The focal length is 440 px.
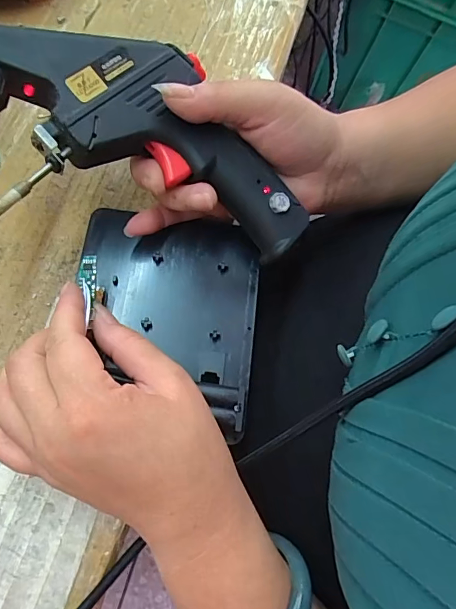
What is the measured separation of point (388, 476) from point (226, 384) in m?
0.106

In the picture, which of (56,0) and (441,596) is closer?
(441,596)

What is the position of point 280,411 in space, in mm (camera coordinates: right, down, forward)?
(29, 66, 277)

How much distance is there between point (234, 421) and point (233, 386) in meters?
0.022

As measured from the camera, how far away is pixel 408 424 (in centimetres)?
17.6

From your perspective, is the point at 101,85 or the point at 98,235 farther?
the point at 98,235

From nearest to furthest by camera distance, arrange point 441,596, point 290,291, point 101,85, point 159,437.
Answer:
1. point 441,596
2. point 159,437
3. point 101,85
4. point 290,291

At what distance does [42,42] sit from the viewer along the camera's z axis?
7.99 inches

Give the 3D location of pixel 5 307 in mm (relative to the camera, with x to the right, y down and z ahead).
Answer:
(-139, 2, 255)

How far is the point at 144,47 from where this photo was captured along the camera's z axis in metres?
0.230

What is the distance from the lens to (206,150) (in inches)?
9.34

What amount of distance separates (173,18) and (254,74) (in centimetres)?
8.3

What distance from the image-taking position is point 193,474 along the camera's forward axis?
0.616ft

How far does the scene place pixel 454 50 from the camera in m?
1.044

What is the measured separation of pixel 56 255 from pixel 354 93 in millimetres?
1176

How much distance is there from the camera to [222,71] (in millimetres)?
333

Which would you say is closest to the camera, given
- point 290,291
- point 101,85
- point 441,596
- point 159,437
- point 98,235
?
point 441,596

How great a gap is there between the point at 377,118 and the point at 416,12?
91.9cm

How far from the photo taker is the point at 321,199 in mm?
278

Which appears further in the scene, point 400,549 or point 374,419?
point 374,419

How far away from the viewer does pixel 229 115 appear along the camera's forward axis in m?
0.229

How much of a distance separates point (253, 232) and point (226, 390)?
0.294 feet

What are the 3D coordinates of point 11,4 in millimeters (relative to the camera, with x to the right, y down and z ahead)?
(-175, -240, 327)
